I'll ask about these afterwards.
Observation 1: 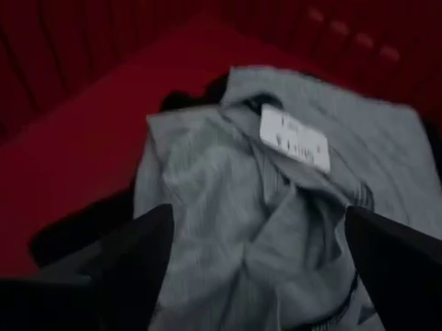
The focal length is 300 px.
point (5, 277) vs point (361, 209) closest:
Point (361, 209)
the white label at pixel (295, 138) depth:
18.3 centimeters
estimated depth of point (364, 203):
17.4 centimeters
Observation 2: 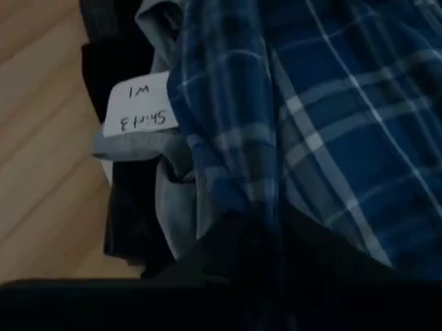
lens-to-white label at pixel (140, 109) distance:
14.9 centimeters
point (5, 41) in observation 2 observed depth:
24.6 centimeters
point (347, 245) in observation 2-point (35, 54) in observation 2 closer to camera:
Point (347, 245) in observation 2
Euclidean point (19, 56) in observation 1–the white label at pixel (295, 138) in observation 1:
20.3 centimeters
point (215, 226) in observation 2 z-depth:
8.5 centimeters
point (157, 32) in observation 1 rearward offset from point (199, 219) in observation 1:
17.4 centimeters
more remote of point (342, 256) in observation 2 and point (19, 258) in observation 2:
Point (19, 258) in observation 2
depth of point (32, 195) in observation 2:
22.2 centimeters
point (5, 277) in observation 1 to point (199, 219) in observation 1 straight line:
13.6 centimeters
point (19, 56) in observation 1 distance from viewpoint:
22.0 centimeters
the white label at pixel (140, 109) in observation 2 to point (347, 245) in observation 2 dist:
11.5 centimeters
